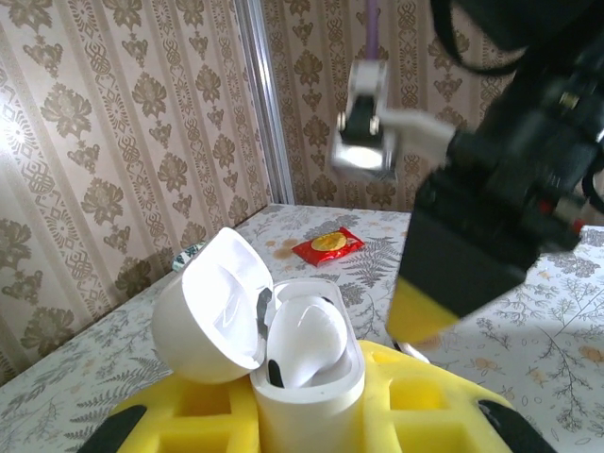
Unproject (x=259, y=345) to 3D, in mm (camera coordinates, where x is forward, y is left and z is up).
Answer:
(67, 8, -22)

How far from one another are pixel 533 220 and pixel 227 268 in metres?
0.133

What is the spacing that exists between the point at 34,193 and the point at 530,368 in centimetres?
62.2

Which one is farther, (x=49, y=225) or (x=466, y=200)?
(x=49, y=225)

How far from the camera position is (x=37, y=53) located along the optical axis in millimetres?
471

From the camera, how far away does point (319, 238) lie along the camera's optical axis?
0.651m

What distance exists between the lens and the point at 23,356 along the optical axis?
48.3 centimetres

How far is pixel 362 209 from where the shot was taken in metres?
0.783

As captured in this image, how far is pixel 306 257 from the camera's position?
623mm

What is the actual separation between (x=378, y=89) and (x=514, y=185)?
0.279 ft

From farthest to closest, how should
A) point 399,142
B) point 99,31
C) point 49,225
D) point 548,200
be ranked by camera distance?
point 99,31 → point 49,225 → point 399,142 → point 548,200

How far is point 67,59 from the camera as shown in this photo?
0.501 meters

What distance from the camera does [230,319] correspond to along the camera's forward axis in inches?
2.65

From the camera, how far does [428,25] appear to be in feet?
2.076

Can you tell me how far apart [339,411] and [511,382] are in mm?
369

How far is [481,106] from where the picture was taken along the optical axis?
0.643 m

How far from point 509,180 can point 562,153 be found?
1.67 inches

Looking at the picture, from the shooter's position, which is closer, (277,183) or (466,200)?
(466,200)

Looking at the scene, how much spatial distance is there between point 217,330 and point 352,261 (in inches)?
21.48

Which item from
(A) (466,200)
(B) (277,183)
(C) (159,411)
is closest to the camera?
(C) (159,411)

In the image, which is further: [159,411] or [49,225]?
[49,225]

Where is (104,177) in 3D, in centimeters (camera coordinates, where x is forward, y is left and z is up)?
(56.0, 30.8, 7.5)

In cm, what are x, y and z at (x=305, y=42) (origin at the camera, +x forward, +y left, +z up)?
(75.3, 0.0, 37.9)
